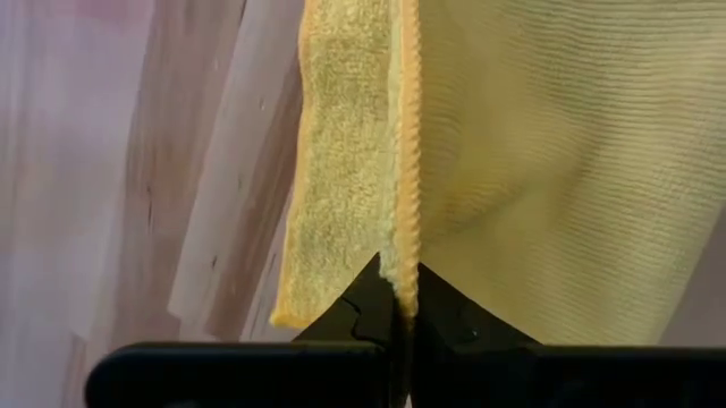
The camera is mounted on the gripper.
Question: Less than 7 centimetres between the lens and the surface at column 315, row 57? Return a boolean.
Answer: false

Question: Judge whether the surface at column 587, row 204 lies more than 30 centimetres away from the camera. Return a boolean.
Answer: false

Question: how about the surface at column 96, row 178, is it farther than 24 centimetres from the camera
Return a boolean.
Answer: false

Question: Range to the surface at column 622, row 305 (cm)?
Answer: 12.7 centimetres

Question: Compute the depth of the surface at column 34, row 217 in camera coordinates. In cm, please.
Answer: 20.3 centimetres

Question: What depth does the camera see the surface at column 119, row 272 at (cm)?
Answer: 19.5 centimetres

Question: How far away from the viewer does the surface at column 152, row 275 sit (cm)?
Answer: 19.0 centimetres

Question: From the surface at column 587, row 204, how far is the surface at column 152, row 275 (cm)?
Answer: 20.3 centimetres

